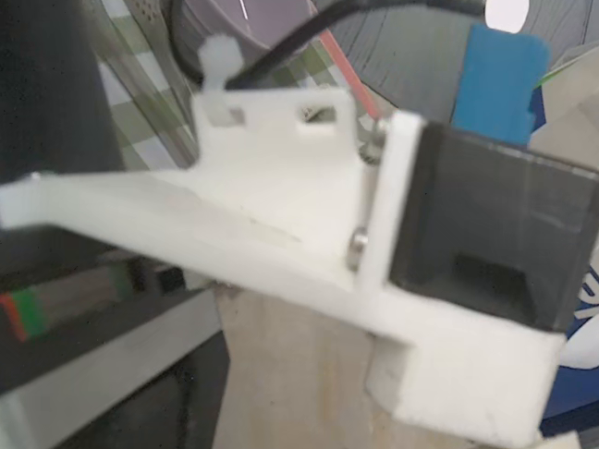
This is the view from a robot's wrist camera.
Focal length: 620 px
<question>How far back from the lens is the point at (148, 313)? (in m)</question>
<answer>About 0.119m.</answer>
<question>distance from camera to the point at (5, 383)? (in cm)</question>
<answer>Maybe 8.9cm.</answer>
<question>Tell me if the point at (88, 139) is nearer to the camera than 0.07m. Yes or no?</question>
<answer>no</answer>
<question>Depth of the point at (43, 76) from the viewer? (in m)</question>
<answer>0.125m, roughly.</answer>
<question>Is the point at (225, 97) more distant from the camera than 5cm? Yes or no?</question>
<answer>yes</answer>
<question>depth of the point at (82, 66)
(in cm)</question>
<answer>It's 13.5cm away.</answer>
